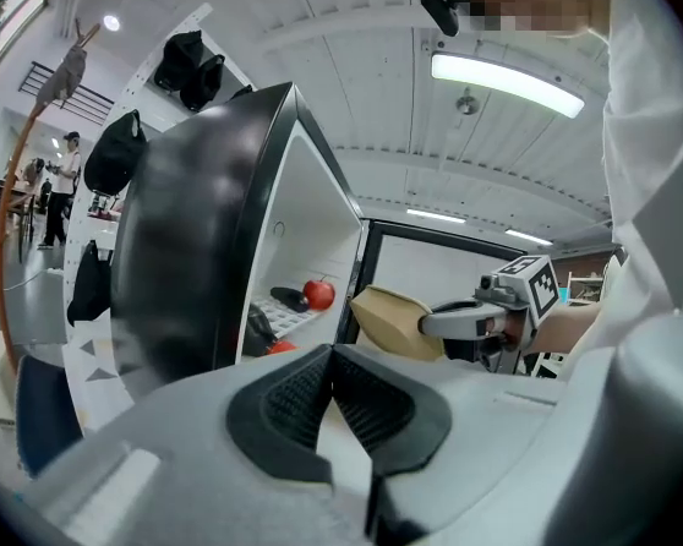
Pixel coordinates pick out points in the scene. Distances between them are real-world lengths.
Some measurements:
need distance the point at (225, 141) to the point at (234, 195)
5.9 cm
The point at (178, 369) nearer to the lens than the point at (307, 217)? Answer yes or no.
yes
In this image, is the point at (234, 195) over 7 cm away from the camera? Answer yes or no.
yes
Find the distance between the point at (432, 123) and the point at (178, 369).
269.5 cm
